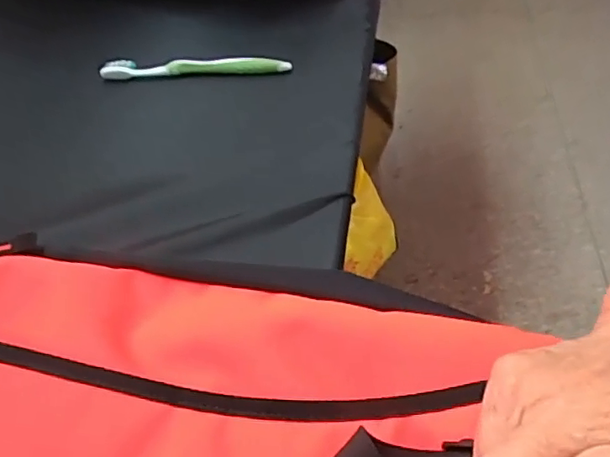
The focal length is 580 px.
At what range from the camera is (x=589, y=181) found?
147.8 cm

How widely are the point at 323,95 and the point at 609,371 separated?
1.433ft

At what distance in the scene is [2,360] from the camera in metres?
0.266

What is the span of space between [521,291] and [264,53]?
3.061 ft

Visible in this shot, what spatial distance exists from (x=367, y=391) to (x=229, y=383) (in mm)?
67

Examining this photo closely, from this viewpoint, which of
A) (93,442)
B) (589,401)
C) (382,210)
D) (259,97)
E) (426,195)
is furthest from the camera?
(426,195)

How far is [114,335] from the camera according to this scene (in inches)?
11.33

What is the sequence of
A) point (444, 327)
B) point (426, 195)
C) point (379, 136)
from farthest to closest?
point (426, 195) > point (379, 136) > point (444, 327)

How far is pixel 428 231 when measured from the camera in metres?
1.401

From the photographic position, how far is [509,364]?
214mm

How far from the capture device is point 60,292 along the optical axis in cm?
30.7

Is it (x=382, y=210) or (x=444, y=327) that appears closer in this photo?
(x=444, y=327)

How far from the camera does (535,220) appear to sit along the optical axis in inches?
56.04

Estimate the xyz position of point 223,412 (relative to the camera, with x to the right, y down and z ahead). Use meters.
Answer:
(-0.038, 0.085, 0.267)

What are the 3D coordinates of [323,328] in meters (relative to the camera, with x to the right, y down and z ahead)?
(0.009, 0.051, 0.296)

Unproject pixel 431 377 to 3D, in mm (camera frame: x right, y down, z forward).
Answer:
(62, 74, 284)

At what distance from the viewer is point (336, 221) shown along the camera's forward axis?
1.344 ft

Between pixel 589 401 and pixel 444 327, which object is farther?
pixel 444 327

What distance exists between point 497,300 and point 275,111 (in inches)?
33.06

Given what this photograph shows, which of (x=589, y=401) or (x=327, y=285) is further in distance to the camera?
(x=327, y=285)

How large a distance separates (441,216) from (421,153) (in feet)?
0.819

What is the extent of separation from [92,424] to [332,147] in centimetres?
44.8

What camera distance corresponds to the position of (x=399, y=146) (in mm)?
1605
